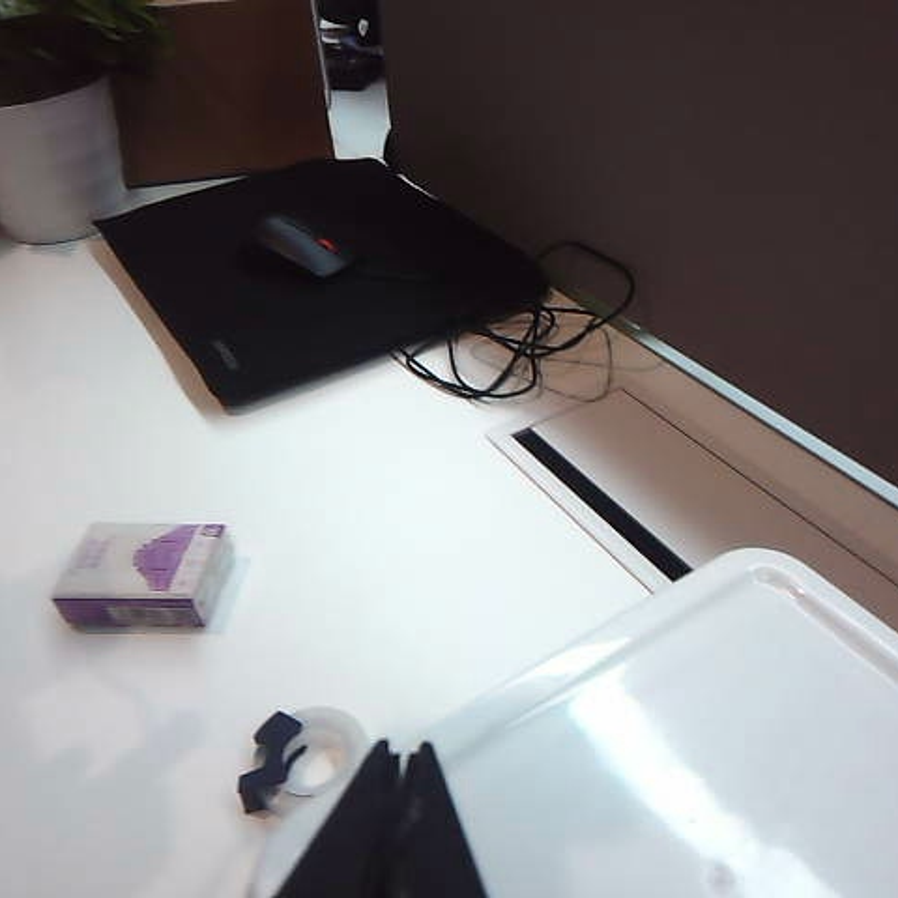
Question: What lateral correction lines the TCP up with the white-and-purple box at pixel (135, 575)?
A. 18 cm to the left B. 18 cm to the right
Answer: A

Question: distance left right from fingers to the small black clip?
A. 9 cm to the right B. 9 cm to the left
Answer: B

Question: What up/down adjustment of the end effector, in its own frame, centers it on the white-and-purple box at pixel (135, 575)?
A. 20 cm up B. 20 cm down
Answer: B

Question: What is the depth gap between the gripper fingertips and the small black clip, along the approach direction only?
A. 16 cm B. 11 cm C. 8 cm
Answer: A

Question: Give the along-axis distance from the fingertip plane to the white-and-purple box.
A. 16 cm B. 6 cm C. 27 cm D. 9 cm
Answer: C

